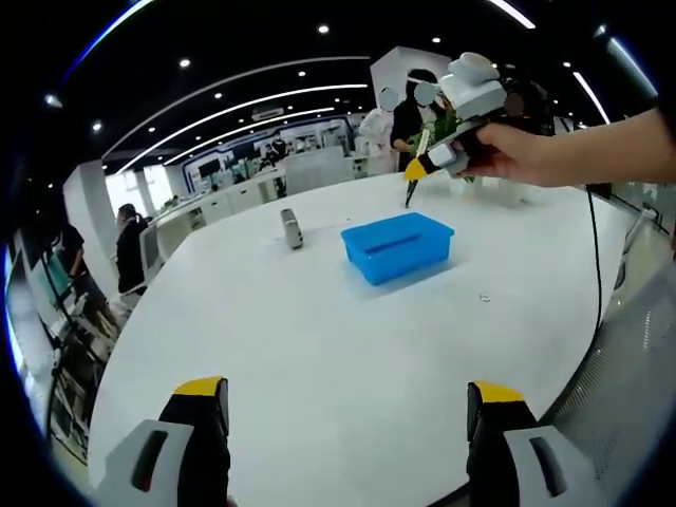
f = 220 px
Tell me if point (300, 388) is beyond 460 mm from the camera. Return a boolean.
false
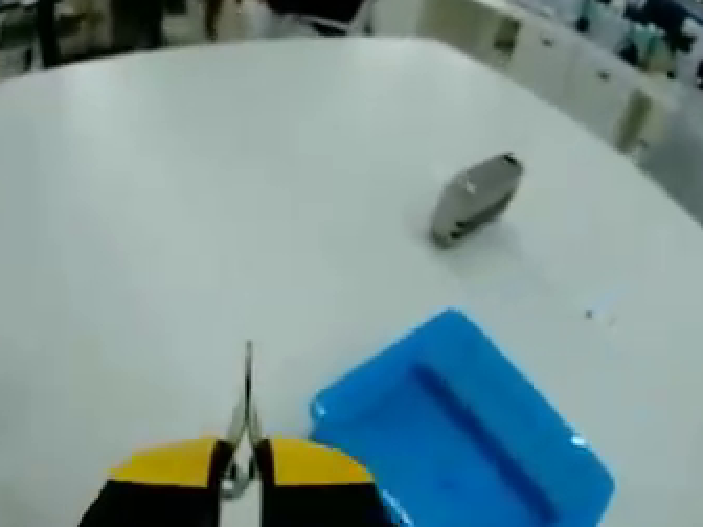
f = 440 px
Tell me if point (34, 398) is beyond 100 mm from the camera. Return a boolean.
true
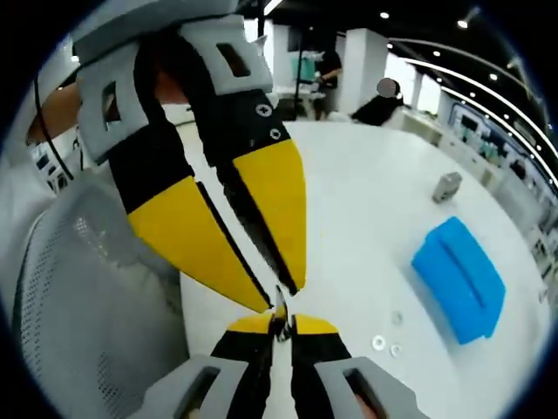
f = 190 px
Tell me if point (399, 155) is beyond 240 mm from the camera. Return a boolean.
true
